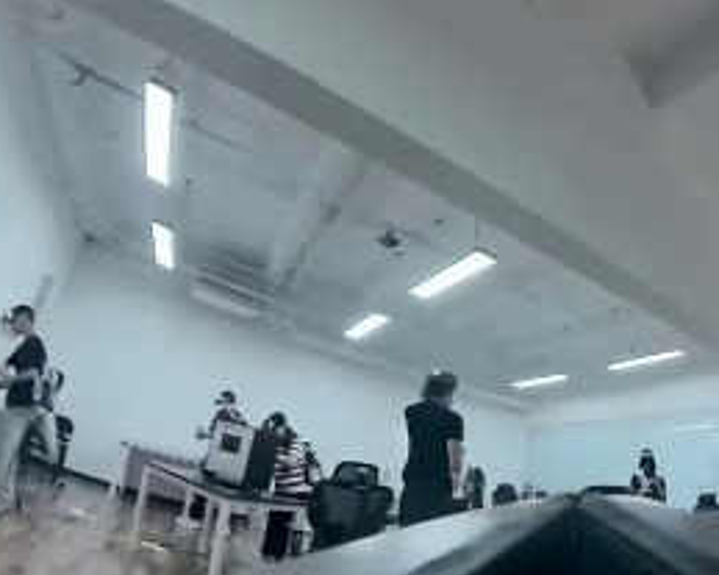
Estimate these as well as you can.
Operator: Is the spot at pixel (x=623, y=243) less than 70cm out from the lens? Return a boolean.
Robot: False
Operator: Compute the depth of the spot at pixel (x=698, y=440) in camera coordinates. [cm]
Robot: 352.6cm
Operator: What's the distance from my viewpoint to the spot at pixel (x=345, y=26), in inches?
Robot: 56.3in
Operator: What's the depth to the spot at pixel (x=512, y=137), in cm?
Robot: 159.6cm
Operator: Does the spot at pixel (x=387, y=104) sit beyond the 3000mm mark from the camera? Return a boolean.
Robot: False
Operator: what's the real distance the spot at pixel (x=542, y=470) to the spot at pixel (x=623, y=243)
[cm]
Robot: 424.3cm
